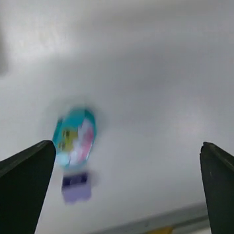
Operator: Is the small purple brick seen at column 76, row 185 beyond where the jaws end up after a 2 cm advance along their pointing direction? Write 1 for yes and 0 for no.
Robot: 1
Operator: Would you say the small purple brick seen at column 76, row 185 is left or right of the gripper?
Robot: left
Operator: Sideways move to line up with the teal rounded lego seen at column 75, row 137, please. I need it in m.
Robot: left by 0.055
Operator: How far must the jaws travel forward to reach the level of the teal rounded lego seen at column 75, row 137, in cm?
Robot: 7.6
